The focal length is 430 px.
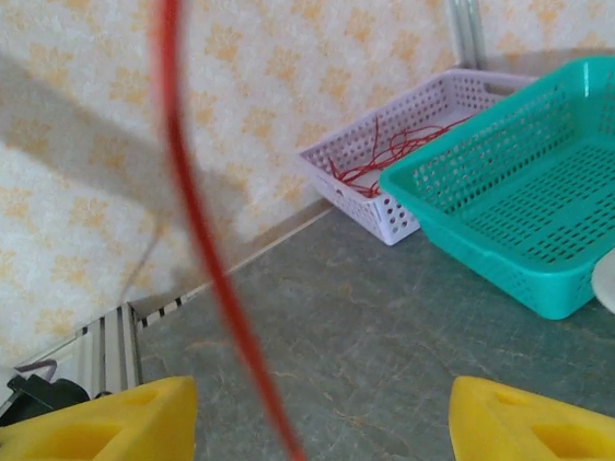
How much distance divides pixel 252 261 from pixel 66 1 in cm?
40.7

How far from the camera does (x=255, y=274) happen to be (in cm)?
63.0

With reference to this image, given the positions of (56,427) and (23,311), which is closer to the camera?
(56,427)

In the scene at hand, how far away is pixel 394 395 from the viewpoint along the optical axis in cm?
39.0

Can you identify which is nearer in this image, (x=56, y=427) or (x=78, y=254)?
(x=56, y=427)

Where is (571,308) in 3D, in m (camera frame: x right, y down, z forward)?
(0.236, 0.069, 0.370)

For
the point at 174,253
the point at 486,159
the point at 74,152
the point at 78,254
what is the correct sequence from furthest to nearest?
1. the point at 174,253
2. the point at 78,254
3. the point at 74,152
4. the point at 486,159

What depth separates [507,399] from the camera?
77 mm

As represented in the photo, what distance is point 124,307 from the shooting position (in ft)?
2.283

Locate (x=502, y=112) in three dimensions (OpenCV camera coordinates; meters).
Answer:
(0.247, -0.149, 0.532)

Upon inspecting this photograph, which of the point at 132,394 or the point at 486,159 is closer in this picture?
the point at 132,394

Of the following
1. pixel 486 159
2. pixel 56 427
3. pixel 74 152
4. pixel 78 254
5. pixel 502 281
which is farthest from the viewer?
pixel 78 254

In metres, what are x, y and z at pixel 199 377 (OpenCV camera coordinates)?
(-0.127, 0.173, 0.506)

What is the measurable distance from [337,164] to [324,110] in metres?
0.096

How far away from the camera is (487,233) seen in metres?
0.506

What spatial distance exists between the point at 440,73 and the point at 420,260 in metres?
0.410

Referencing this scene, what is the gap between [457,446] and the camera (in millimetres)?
88

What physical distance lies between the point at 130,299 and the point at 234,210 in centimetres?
22.2

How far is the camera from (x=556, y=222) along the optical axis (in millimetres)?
477

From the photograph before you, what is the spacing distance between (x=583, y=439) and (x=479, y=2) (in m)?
0.799

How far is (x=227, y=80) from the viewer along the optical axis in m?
0.632

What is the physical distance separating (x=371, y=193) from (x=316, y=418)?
37.2 cm

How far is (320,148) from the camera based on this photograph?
28.50 inches
